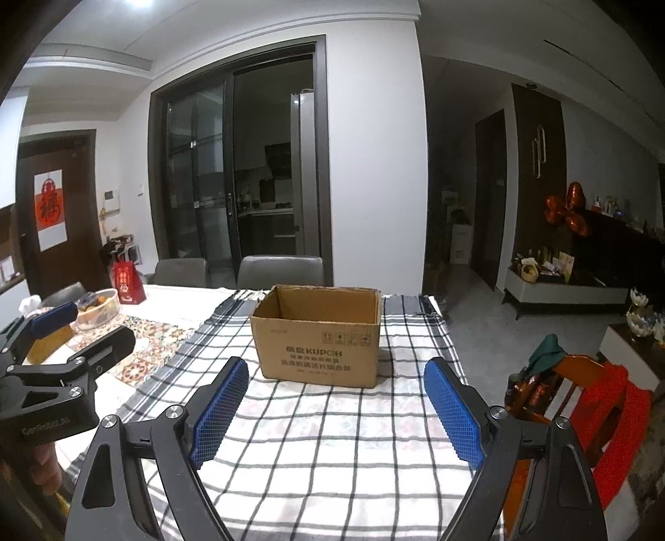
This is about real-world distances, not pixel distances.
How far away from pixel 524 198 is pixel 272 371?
2575mm

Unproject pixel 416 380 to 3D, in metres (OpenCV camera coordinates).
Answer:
(0.162, 0.190, 0.477)

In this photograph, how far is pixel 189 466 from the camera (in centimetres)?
5.2

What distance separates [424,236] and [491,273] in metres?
1.76

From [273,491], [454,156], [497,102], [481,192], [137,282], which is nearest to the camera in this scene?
[273,491]

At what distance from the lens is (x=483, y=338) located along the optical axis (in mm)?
1763

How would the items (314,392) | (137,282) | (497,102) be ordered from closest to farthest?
(314,392)
(137,282)
(497,102)

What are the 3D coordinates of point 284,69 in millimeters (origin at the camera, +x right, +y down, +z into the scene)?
(-584, -2439, 2064)

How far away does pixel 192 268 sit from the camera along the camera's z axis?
1012 mm

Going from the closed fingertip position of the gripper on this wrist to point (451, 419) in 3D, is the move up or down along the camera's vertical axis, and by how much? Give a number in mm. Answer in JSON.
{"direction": "down", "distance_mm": 18}

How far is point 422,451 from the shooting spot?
1.055ft

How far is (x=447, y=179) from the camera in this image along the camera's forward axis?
333.1 centimetres

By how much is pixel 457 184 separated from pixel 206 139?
3305mm

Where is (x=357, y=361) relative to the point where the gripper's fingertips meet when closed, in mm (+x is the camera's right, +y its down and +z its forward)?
(35, 95, 310)

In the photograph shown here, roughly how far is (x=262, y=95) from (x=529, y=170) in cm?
343.1

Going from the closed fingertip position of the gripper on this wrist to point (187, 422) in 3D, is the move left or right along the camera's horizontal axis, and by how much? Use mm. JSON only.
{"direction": "left", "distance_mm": 54}

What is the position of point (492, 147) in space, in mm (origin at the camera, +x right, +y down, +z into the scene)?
(1864, -1659, 2321)

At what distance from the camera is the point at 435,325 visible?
66.9cm

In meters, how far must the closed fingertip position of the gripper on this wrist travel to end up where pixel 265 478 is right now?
0.31

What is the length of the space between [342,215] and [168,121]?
175.7cm

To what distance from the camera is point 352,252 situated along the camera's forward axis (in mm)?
1615

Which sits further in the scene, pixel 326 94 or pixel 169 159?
pixel 169 159

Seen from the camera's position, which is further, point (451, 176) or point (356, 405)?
point (451, 176)

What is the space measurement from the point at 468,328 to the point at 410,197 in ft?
3.94

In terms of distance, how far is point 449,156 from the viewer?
125.07 inches

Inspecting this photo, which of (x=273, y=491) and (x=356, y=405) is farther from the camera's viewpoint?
(x=356, y=405)

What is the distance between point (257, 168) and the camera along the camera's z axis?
3545 mm
